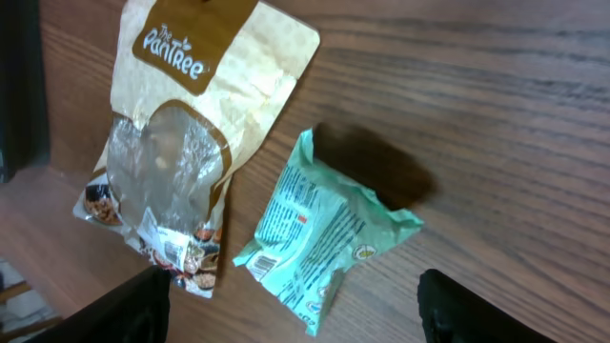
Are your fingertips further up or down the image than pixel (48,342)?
Up.
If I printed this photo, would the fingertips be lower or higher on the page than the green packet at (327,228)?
Lower.
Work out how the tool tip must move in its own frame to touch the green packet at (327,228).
13 millimeters right, 28 millimeters down, 69 millimeters forward.
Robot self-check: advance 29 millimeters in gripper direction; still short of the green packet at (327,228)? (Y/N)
Y.
